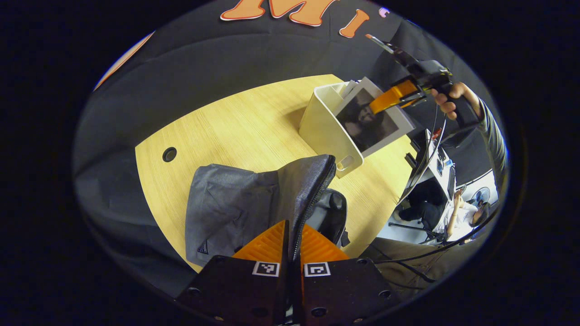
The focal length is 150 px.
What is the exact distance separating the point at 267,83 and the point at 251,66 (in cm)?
16.1

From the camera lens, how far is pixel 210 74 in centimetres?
31.4

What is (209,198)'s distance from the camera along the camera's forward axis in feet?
1.004

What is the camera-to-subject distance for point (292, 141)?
18.10 inches

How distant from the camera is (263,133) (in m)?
0.449

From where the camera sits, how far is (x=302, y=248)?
92 mm

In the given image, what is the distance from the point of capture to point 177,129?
1.266 ft

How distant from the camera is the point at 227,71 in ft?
1.137

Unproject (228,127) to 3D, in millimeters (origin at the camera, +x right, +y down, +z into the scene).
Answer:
(-203, -148, 431)

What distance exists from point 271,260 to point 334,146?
359 millimetres

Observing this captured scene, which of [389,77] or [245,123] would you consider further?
[389,77]

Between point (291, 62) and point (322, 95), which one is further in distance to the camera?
point (291, 62)

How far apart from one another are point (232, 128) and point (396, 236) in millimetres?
1818

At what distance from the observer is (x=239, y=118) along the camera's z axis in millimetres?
454

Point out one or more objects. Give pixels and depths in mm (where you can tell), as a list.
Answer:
- grey schoolbag (235, 203): 318 mm
- wooden table (226, 122): 437 mm
- person (462, 213)
- white bookshelf (321, 127): 372 mm
- book (371, 122): 294 mm

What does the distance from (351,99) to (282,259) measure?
0.389m

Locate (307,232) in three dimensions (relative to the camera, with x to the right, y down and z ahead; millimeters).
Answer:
(16, 66, 115)

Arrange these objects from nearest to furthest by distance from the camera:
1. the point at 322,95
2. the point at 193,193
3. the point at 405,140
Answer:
the point at 193,193 < the point at 322,95 < the point at 405,140
